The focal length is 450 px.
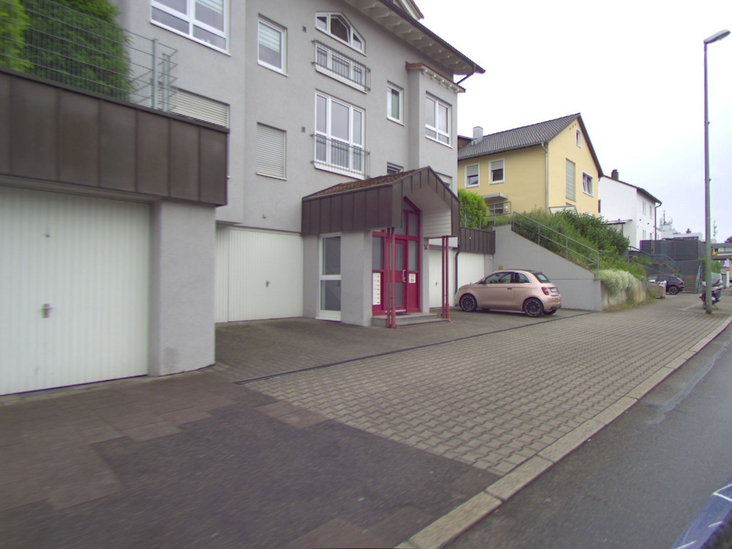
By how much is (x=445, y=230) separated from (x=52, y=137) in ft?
31.8

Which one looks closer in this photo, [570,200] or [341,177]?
[341,177]

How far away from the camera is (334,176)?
13817 mm

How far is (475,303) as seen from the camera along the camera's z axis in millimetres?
16091

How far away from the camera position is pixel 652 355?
26.2ft

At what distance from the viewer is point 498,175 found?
99.1 ft

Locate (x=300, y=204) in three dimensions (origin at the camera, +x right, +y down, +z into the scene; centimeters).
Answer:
(-186, -191, 1282)

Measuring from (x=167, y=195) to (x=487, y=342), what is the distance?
255 inches

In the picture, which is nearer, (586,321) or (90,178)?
(90,178)

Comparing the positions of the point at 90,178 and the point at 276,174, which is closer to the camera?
the point at 90,178

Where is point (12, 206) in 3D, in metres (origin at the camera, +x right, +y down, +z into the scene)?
(-4.13, -0.77, 5.28)

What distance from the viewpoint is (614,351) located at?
826 centimetres

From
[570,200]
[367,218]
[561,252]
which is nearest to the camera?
[367,218]

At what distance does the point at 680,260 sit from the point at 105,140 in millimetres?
47876

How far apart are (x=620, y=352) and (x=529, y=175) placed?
21066 mm

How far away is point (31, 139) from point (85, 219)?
44.9 inches

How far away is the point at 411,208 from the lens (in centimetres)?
1346

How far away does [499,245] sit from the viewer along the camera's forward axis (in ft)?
69.5

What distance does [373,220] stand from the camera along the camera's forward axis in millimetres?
11107

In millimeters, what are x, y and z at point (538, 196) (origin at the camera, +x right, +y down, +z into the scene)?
(10280, -4500, 27011)

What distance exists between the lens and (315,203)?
1250 cm

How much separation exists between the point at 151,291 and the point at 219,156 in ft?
6.87

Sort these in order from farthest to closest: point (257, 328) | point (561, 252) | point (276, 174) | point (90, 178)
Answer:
1. point (561, 252)
2. point (276, 174)
3. point (257, 328)
4. point (90, 178)
